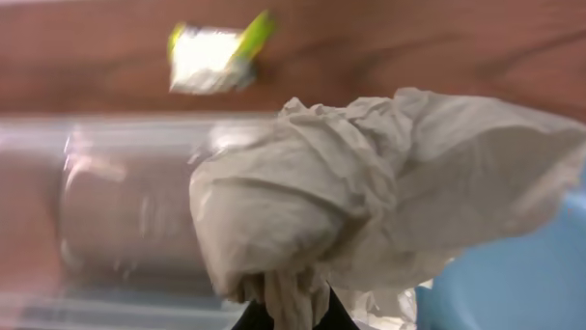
Input: Which has more distance from the camera: the green-yellow wrapper located at column 213, row 58 or the surface at column 133, row 17?
Output: surface at column 133, row 17
Input: What depth would a depth sensor at the camera report for the surface at column 46, row 157 in cm? Leave out the unit.
Output: 31.4
Input: At what distance from the camera does the surface at column 71, row 228 appear in cm? Leave out the unit.
Output: 30.3
Input: How far does the camera sit from the surface at column 58, row 288 in cm? Leave out the unit.
Output: 29.8
Input: What's the range from the camera to the surface at column 328, row 91 in cm? Leave out the unit.
Output: 28.9
